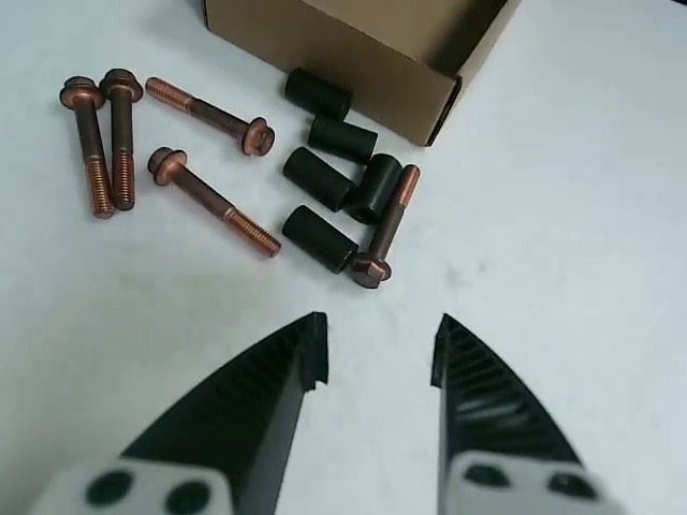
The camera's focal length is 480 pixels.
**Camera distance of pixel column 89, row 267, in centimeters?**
Roughly 21.8 cm from the viewpoint.

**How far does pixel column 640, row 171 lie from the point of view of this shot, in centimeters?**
Depth: 29.2 cm.

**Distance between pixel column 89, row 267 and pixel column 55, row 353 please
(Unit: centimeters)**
They're about 3.9 cm apart.

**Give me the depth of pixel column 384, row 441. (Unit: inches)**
Close to 8.3 in.

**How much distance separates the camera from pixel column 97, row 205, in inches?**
Close to 8.8 in.

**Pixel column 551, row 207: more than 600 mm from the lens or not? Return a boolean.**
False

